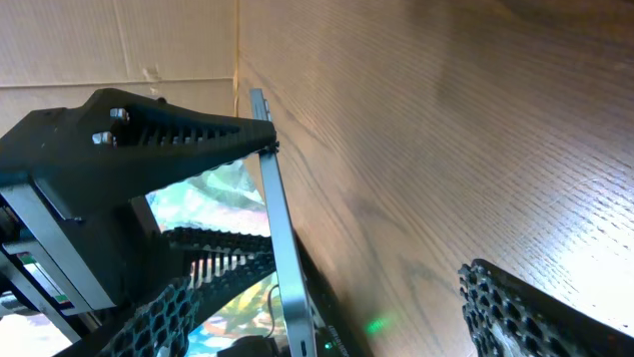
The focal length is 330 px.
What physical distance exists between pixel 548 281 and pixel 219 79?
698mm

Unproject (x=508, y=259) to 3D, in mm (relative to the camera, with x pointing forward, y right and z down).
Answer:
(205, 121, 51)

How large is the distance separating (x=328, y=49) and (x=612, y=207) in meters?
0.291

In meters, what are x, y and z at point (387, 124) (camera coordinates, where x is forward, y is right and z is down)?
(0.292, 0.063, -0.048)

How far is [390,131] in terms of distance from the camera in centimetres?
28.9

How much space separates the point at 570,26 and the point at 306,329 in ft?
0.600

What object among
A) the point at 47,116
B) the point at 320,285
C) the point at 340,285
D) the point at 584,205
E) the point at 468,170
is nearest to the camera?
the point at 47,116

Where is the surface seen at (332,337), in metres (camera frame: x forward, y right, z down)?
(0.413, 0.019, 0.202)

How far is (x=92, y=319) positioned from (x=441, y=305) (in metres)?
0.241

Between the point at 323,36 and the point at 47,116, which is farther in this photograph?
the point at 323,36

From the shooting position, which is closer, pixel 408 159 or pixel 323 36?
pixel 408 159

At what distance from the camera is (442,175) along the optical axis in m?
0.244

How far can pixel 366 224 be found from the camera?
35.0 centimetres

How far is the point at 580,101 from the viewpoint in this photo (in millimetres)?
157

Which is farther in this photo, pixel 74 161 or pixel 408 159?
pixel 408 159

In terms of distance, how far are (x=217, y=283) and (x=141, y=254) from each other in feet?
0.148

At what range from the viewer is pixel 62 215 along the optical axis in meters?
0.102

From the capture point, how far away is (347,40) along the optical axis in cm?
32.5

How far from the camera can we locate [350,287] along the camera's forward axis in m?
0.408

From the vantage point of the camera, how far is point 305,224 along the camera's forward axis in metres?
0.506

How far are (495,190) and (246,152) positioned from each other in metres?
0.161

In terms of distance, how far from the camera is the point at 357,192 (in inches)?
14.02

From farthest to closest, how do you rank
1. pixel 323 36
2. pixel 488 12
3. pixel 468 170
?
pixel 323 36, pixel 468 170, pixel 488 12
